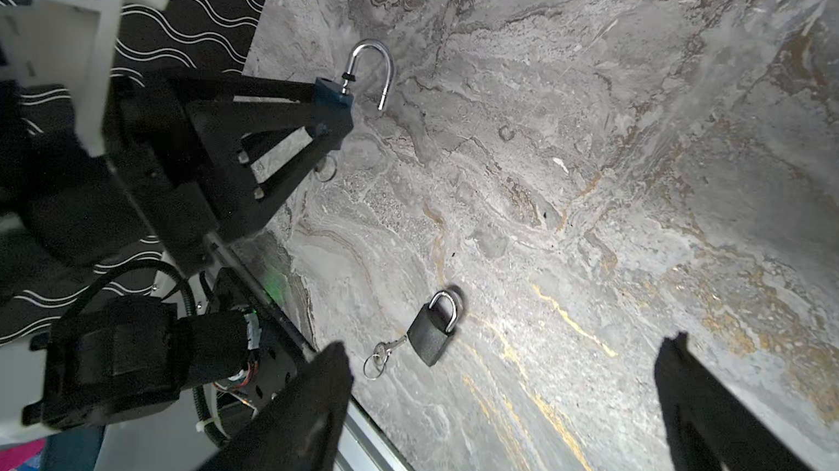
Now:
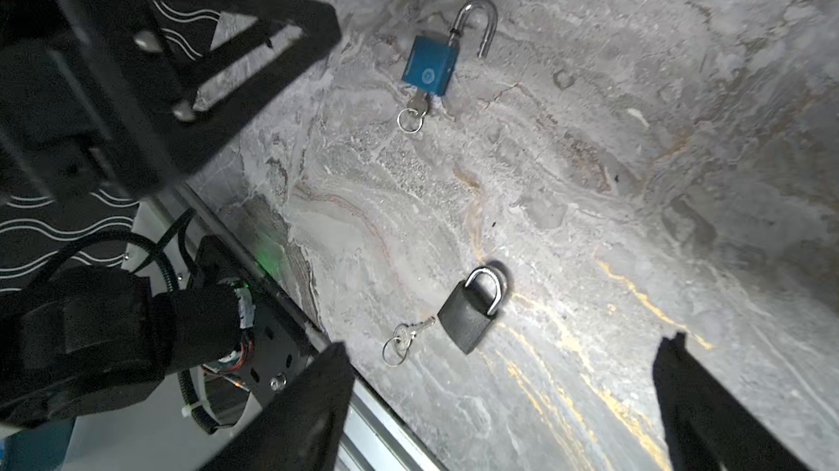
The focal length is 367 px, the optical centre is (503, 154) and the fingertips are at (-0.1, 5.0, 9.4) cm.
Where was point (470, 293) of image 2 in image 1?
[434, 314]
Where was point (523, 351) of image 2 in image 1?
[475, 363]
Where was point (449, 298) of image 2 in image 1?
[416, 318]
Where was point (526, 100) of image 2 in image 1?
[478, 150]
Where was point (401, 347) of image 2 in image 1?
[380, 363]
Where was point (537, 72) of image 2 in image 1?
[486, 127]
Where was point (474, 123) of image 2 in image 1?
[439, 169]
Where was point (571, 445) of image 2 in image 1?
[511, 443]
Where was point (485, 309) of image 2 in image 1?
[444, 327]
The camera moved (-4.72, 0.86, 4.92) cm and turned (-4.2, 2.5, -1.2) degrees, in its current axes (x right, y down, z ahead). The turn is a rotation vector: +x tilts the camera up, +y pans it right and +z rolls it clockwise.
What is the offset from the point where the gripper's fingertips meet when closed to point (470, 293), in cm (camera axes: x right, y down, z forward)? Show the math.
Same point in image 1: (434, 314)
Lens distortion: small
Corrected for the turn = (434, 314) rotated by (4.2, -2.5, 1.2) degrees = (416, 283)
Shift in x = 416 - 470 = -54 px
Pixels from centre = 416 - 503 = -87 px
Depth = (focal length × move right - pixels from centre × move ahead) / shift = (367 × (-4.72) - (-87) × 4.92) / (-54) = (-1732.24 - (-428.04)) / (-54) = -1304.2 / (-54) = 24.2 cm
Right of the camera ≈ -2.1 cm
Down from the camera ≈ 8.6 cm
Offset = (right, down, depth) - fingertips = (-2.1, 8.6, 24.2) - (-0.1, 5.0, 9.4) = (-2.0, 3.6, 14.8) cm
Would the fingertips close on that exact spot? no
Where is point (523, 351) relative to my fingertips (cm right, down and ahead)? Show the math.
Same point in image 1: (475, 363)
Lens distortion: small
Corrected for the turn = (475, 363) rotated by (4.2, -2.5, 1.2) degrees = (456, 329)
Shift in x = 456 - 523 = -67 px
Pixels from centre = 456 - 503 = -47 px
Depth = (focal length × move right - pixels from centre × move ahead) / shift = (367 × (-4.72) - (-47) × 4.92) / (-67) = (-1732.24 - (-231.24)) / (-67) = -1501 / (-67) = 22.4 cm
Right of the camera ≈ 1.3 cm
Down from the camera ≈ 11.3 cm
Offset = (right, down, depth) - fingertips = (1.3, 11.3, 22.4) - (-0.1, 5.0, 9.4) = (1.4, 6.3, 13.0) cm
Would the fingertips close on that exact spot? no
